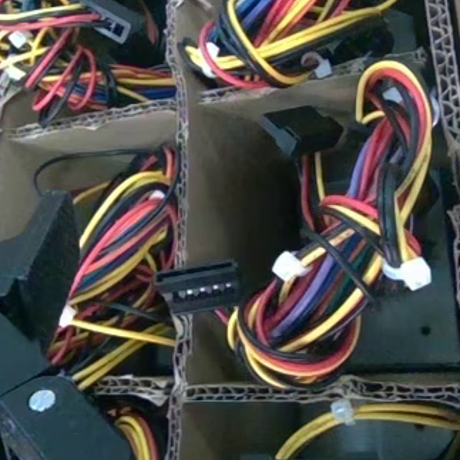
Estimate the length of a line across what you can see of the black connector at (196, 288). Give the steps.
Real span ≈ 2.2 cm
Edge pixels: (159, 294), (240, 283)
Span in pixels = √((240 − 159)² + (294 − 283)²) = 82 px
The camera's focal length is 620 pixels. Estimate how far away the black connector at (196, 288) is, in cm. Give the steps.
Depth = focal length × real span ÷ span in pixels = 620 × 2.2 ÷ 82 = 16.6 cm
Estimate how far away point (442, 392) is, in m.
0.146
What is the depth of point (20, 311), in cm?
11.9
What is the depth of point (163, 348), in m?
0.198
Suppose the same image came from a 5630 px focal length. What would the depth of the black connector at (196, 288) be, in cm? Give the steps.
Depth = focal length × real span ÷ span in pixels = 5630 × 2.2 ÷ 82 = 151.0 cm
